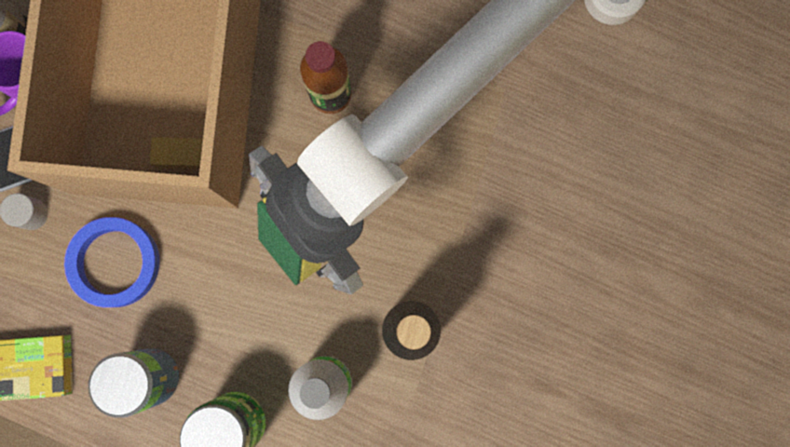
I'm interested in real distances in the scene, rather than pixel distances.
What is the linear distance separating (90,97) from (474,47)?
0.620 metres

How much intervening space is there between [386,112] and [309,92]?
0.399m

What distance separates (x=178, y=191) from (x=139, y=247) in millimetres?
127

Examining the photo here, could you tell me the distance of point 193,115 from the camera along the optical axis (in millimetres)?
1042

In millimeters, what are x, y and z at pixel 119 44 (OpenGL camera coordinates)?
(-331, 216, -1051)

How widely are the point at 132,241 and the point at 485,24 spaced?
1.958ft

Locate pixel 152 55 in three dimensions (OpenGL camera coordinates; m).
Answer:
(-0.292, 0.202, -1.050)

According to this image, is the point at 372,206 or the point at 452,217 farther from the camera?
the point at 452,217

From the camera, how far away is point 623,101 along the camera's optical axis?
1050 mm

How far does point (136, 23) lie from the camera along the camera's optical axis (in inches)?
41.49

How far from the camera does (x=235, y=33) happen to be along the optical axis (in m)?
0.929

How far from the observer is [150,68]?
1.048 metres

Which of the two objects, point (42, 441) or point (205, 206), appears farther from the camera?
point (42, 441)

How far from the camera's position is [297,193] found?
2.185 feet

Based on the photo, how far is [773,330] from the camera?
102.2cm

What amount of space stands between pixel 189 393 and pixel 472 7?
56.9 cm

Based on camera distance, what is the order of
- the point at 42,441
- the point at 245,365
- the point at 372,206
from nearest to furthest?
the point at 372,206 < the point at 245,365 < the point at 42,441

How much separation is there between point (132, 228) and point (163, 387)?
191 millimetres

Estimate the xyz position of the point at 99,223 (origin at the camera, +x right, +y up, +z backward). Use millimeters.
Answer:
(-341, 1, -1007)

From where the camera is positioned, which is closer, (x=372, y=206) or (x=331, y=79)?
(x=372, y=206)

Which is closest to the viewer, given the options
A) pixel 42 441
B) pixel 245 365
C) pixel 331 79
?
pixel 331 79

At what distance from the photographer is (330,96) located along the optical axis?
0.963 metres

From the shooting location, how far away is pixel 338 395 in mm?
900
